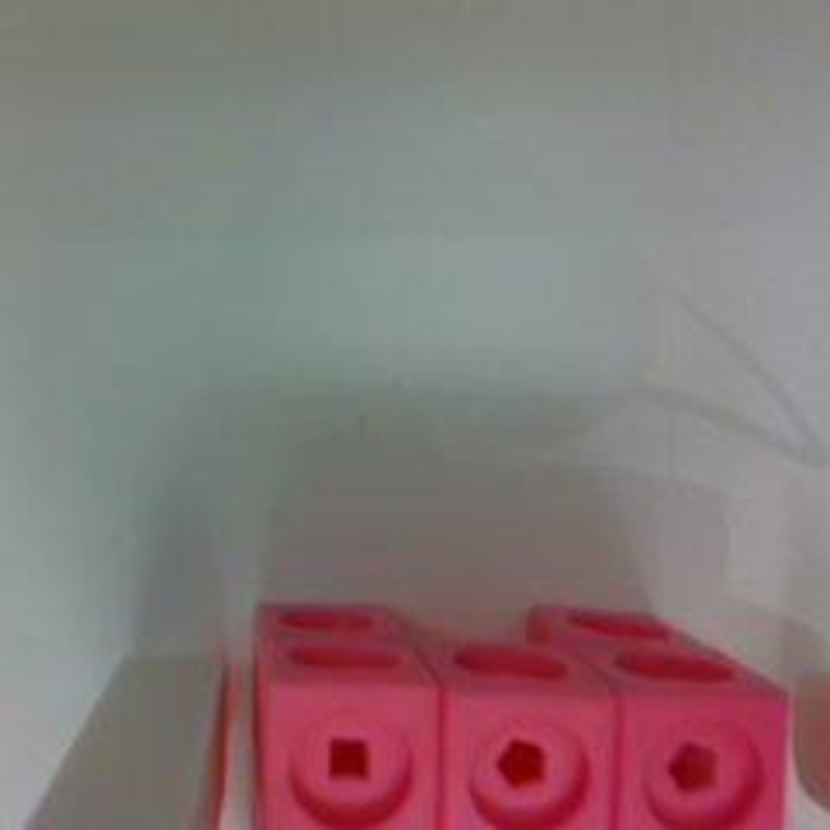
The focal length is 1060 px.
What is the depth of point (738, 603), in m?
0.15
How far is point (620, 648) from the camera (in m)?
0.13
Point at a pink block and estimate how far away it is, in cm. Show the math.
Location: (527, 717)
Opposite edges: (444, 734), (613, 734)
Span in the image = 613 - 444 = 169 px
Physical span ~ 1.8 cm
Distance = focal length * physical span / span in the image = 1060 * 1.8 / 169 = 11.3 cm
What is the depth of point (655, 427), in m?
0.15
